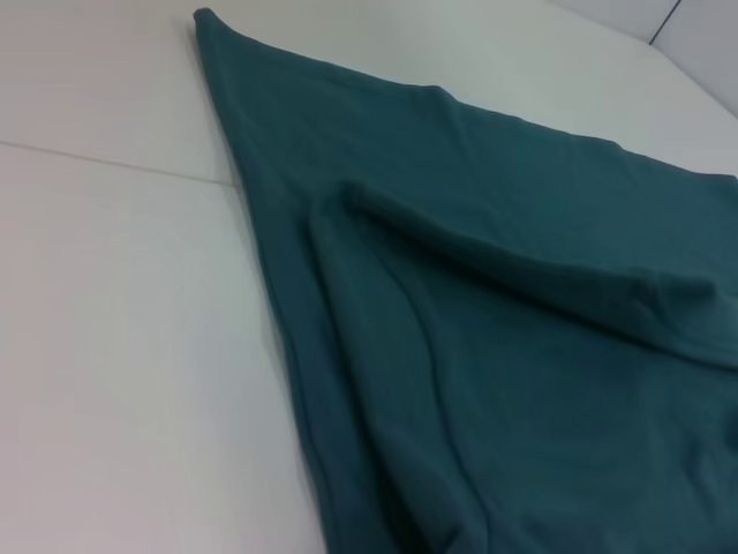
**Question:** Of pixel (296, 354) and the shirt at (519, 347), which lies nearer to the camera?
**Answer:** pixel (296, 354)

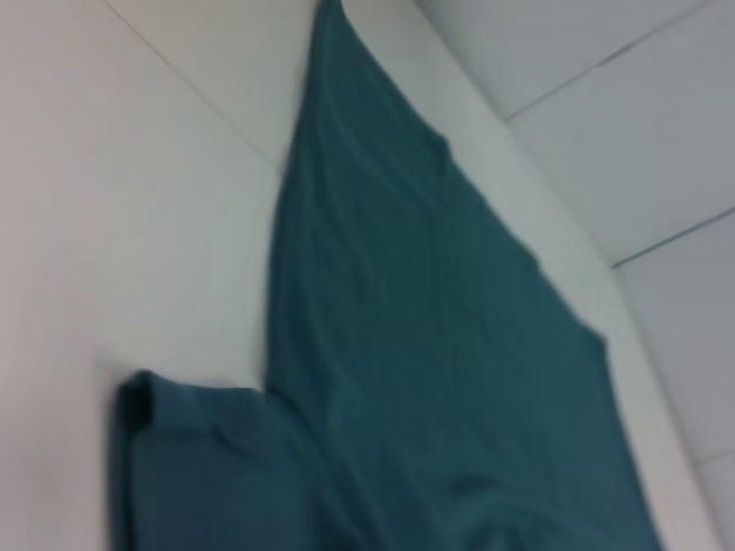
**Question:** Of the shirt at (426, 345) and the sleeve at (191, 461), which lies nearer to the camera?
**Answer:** sleeve

